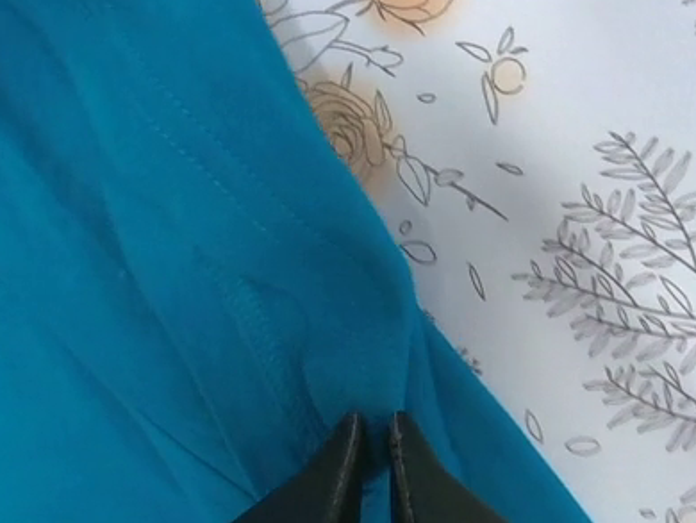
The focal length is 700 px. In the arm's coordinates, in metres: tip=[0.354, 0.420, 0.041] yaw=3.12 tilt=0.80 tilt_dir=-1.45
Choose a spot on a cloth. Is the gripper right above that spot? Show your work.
Cloth: pixel (107, 286)
Where the gripper would land: (378, 422)
Gap right in the image ≈ -0.065 m
Gap up in the image ≈ 0.030 m
Image right, in the arm's axes = (cos(yaw), sin(yaw)) = (cos(3.12), sin(3.12)) = (-1.000, 0.022)
Image up, in the arm's axes = (-sin(yaw), cos(yaw)) = (-0.022, -1.000)
Move = gap right · image right + gap up · image up = -0.065 · (-1.000, 0.022) + 0.030 · (-0.022, -1.000) = (0.064, -0.031) m
Goal = tip + move = (0.354, 0.420) + (0.064, -0.031) = (0.418, 0.389) m
Length of the move = √(0.064² + (-0.031)²) = 0.071 m
Lined up (within 0.02 m)? 0.071 ≥ 0.02, so no
